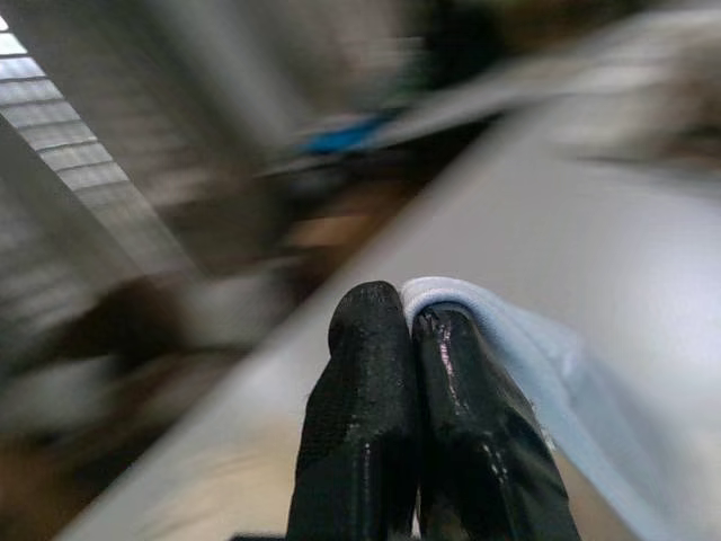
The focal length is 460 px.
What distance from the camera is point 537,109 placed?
2.962 ft

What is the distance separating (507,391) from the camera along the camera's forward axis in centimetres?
6.5

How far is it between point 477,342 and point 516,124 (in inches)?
36.57

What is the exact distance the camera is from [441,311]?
3.28 inches

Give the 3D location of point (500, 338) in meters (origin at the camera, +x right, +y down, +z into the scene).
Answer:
(0.030, 0.014, 0.098)

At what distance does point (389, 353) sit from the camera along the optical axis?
71mm

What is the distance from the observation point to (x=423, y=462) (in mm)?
63

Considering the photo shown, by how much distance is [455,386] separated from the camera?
64 mm

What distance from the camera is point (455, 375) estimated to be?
0.066 m

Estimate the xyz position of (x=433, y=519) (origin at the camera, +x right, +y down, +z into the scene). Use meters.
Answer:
(0.010, 0.035, 0.065)

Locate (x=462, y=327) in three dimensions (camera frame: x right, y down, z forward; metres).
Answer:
(0.017, 0.009, 0.077)

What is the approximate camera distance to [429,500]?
64mm

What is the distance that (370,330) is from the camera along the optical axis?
0.252 feet
